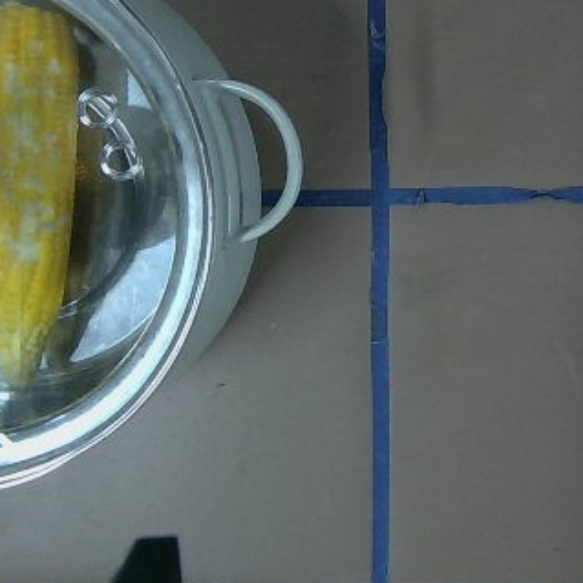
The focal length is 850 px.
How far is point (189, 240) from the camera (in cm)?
36.1
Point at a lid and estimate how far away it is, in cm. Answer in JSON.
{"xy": [148, 355], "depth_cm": 36.6}
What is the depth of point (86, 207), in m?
0.429
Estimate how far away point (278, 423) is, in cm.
49.8
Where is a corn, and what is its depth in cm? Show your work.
Location: (22, 205)
Edges: (21, 4), (21, 386)
Apparent size = 386 - 4 = 382 px
True size ≈ 18.1 cm
Distance = focal length * true size / apparent size = 850 * 18.1 / 382 = 40.3 cm
